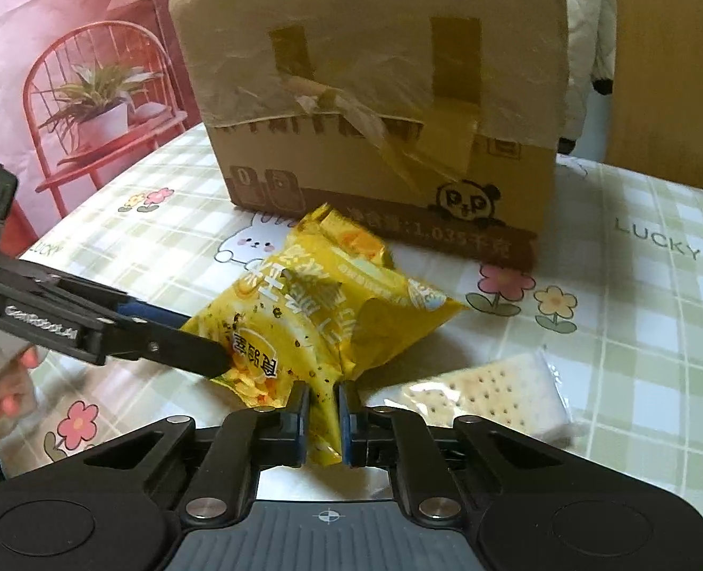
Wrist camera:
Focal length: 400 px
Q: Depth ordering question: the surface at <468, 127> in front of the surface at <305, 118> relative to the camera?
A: yes
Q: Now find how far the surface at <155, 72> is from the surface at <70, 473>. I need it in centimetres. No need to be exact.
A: 107
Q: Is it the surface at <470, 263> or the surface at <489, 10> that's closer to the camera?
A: surface at <489, 10>
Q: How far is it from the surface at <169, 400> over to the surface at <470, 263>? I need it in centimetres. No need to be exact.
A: 23
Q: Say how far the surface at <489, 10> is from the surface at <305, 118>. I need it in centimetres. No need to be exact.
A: 16
